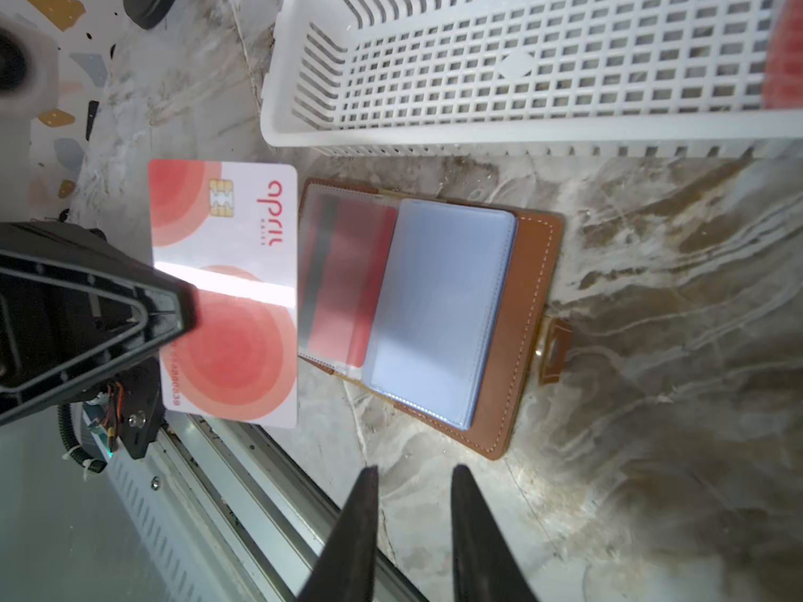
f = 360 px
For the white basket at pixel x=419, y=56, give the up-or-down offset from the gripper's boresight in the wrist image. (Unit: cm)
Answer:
10.3 up
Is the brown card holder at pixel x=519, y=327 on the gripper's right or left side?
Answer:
right
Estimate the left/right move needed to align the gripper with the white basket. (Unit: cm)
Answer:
0.6 right
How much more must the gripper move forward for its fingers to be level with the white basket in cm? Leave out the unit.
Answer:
17.4
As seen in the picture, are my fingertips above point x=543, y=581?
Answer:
yes
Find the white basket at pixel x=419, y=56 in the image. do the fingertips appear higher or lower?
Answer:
lower
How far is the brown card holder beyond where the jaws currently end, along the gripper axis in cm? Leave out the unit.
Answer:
7.0
